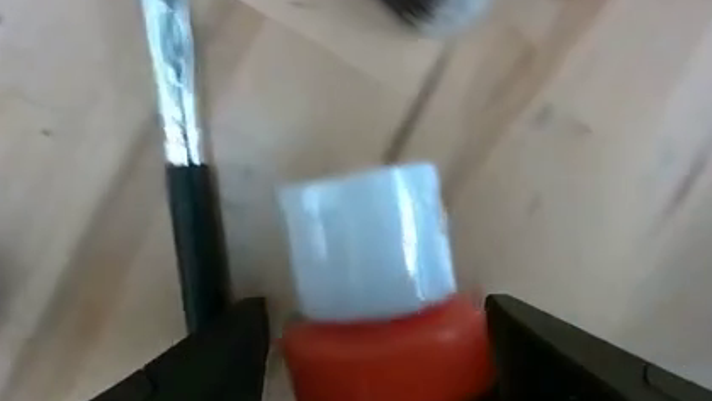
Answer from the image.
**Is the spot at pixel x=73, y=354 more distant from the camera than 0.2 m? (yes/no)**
No.

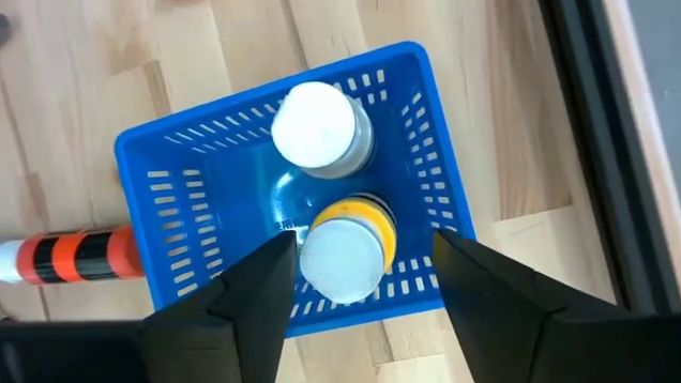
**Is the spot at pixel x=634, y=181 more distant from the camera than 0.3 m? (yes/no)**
No.

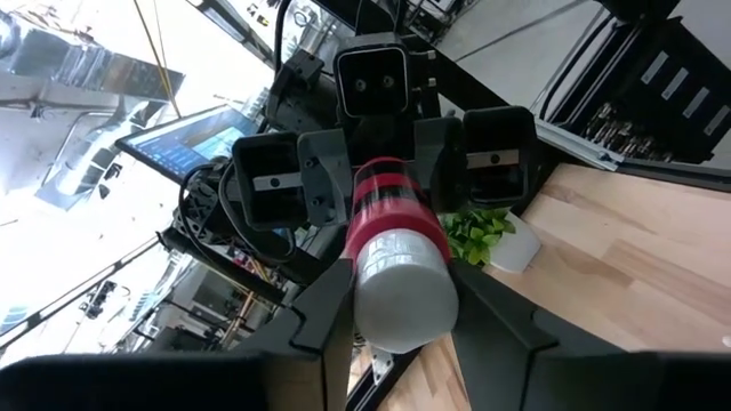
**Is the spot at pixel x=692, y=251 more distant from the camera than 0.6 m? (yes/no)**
No.

